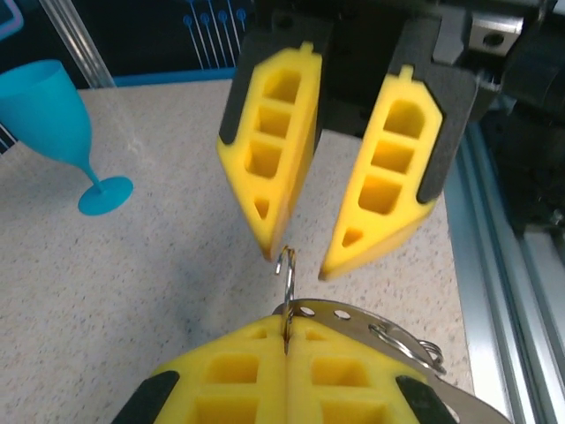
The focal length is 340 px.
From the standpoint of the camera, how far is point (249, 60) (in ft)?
0.352

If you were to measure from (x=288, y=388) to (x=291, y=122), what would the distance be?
2.82 inches

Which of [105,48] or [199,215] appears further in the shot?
[105,48]

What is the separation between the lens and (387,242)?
0.330 ft

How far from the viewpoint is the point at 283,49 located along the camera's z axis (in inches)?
4.20

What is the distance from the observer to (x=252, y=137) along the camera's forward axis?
0.342 feet

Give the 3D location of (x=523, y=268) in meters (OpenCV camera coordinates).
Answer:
(0.209, 0.049, 0.295)

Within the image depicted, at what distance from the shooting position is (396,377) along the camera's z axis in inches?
2.47

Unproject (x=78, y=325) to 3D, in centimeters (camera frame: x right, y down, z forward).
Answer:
(-19.7, 11.0, 32.9)

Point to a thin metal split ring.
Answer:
(290, 280)

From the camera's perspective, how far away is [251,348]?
73 mm

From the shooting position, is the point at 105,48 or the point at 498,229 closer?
the point at 498,229

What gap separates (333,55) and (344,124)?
0.037 m

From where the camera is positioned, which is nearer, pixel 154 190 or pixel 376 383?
pixel 376 383

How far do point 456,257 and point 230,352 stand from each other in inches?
11.86

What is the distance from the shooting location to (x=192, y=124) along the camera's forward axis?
55.5 cm

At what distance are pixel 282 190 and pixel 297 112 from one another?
2.4 centimetres

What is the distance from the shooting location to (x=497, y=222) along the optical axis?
33.2cm
